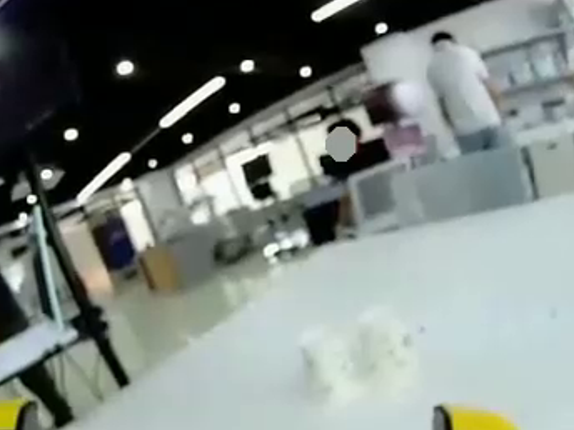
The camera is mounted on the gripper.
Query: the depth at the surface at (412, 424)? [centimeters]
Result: 29.3 centimeters
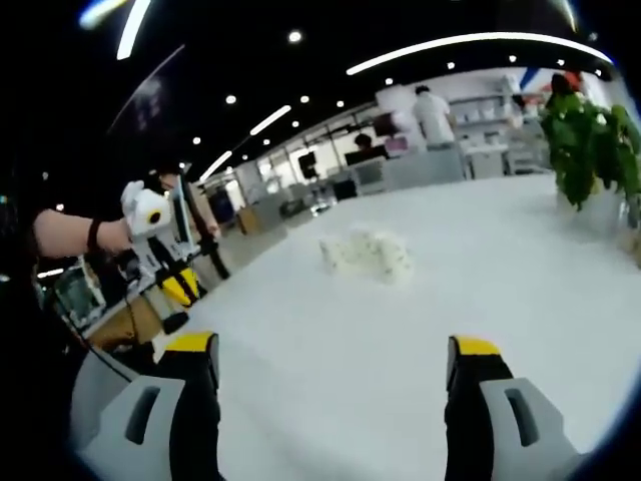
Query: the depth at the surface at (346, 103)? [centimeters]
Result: 474.1 centimeters
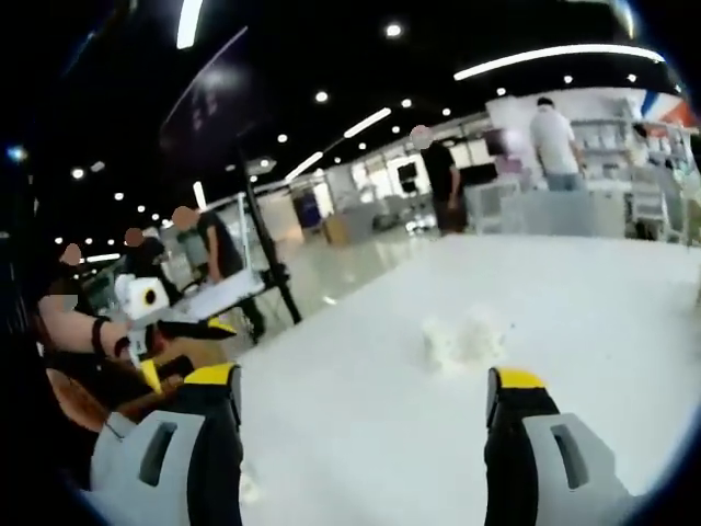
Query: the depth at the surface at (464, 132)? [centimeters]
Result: 454.2 centimeters
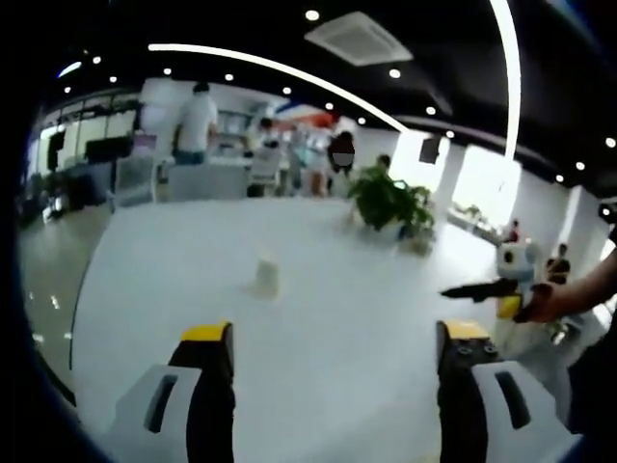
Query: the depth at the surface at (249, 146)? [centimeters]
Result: 430.0 centimeters
